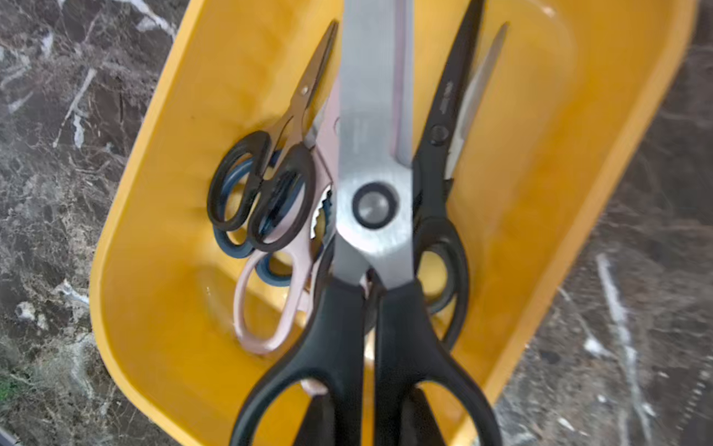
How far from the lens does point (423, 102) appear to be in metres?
0.190

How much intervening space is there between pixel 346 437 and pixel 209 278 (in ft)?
0.543

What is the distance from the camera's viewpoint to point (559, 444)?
0.191 m

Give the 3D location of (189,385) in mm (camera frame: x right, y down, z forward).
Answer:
(-78, 70, 176)

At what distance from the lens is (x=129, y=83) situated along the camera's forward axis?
0.226 metres

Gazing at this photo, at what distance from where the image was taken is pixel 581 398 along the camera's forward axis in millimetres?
187

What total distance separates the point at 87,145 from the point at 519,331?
0.867 feet

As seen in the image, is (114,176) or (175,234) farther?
(114,176)

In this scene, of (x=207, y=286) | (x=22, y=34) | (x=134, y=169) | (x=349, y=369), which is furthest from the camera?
(x=22, y=34)

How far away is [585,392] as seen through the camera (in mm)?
186

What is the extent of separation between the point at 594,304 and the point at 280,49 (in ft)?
0.653

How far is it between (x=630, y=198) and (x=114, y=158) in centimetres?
28.9

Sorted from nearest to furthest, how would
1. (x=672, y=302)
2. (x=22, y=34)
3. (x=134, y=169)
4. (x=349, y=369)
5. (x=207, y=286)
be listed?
(x=349, y=369)
(x=134, y=169)
(x=672, y=302)
(x=207, y=286)
(x=22, y=34)

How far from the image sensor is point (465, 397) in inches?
3.04

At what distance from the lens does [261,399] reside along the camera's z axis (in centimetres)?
7.6

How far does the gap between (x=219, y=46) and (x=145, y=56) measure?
0.097 meters

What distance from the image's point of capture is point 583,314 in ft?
0.603

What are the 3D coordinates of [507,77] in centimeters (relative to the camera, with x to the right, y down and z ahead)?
(7.5, -6.8, 18.1)

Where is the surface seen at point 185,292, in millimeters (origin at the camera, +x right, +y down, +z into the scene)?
(-93, 35, 205)

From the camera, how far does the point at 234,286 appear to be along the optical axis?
21.6cm

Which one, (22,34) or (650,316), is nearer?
(650,316)

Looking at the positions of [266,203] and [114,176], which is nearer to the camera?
[266,203]

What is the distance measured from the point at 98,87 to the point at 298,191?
0.508ft
